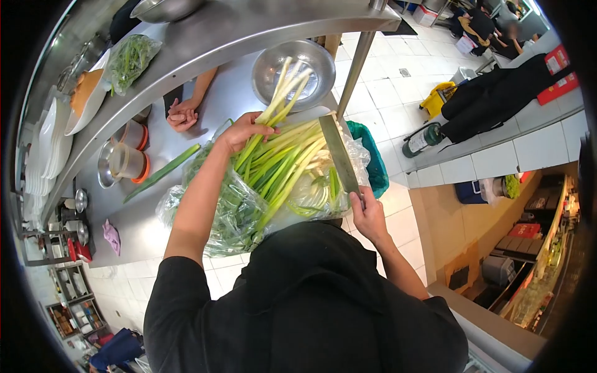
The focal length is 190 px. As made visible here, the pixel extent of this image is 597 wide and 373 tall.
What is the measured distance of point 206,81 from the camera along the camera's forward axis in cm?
64.6

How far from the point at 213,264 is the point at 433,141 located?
6.359ft

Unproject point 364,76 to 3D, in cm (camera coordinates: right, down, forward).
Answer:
(59.5, -98.0, 154.4)

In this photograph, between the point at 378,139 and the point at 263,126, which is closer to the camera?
the point at 263,126

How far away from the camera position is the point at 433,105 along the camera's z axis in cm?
136.1

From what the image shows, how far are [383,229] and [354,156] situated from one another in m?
0.235

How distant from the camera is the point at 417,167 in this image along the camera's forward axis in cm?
145.4

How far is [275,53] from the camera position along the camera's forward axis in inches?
20.83

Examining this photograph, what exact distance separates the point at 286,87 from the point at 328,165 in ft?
0.918

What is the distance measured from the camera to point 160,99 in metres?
0.721

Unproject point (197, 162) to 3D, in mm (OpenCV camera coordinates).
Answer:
(-326, -55, 536)

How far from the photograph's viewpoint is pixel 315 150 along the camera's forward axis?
55.6cm

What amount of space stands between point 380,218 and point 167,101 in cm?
90.8

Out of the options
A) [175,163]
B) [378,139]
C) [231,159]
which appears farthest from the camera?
[378,139]

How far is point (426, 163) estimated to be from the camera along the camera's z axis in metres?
1.274

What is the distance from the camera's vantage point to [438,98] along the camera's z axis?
122.0cm

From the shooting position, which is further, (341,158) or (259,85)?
(259,85)

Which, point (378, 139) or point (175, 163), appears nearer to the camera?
point (175, 163)

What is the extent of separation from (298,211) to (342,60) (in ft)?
5.583

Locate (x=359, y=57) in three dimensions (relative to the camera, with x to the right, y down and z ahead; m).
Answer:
(0.115, -0.243, 0.311)

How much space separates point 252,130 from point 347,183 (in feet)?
0.852

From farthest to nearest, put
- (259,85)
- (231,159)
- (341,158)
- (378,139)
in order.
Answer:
(378,139) > (259,85) > (231,159) > (341,158)

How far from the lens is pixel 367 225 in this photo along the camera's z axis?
409 mm
